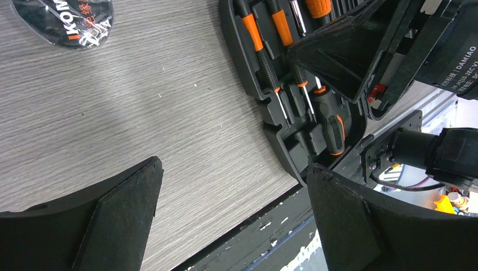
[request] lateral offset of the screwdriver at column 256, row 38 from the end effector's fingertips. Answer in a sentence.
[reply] My estimate is 1.9 cm right.
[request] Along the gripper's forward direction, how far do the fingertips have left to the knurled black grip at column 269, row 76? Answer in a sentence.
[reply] I'd say 11.8 cm.
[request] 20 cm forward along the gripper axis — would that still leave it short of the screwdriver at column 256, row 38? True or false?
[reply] False
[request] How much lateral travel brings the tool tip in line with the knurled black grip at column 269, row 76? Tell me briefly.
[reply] 3.4 cm right or so.
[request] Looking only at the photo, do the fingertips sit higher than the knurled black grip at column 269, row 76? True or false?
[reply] False.
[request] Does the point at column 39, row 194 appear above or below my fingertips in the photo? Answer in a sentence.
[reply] The point at column 39, row 194 appears below the fingertips in the photo.
